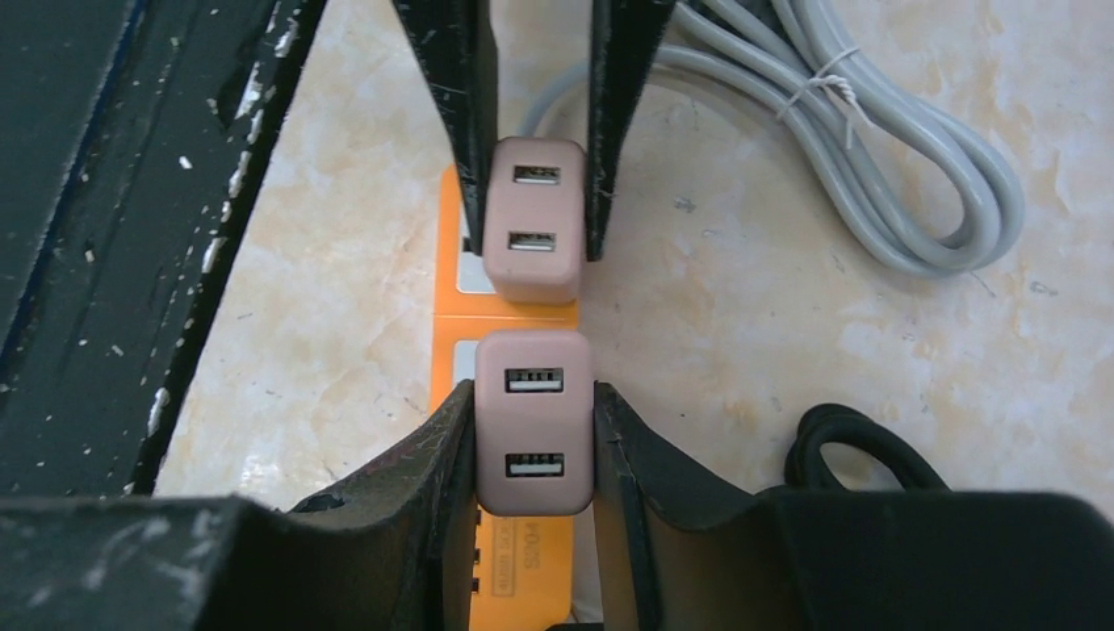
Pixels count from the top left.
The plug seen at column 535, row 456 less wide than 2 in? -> yes
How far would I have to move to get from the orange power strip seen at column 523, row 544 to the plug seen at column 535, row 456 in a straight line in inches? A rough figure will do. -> 3 in
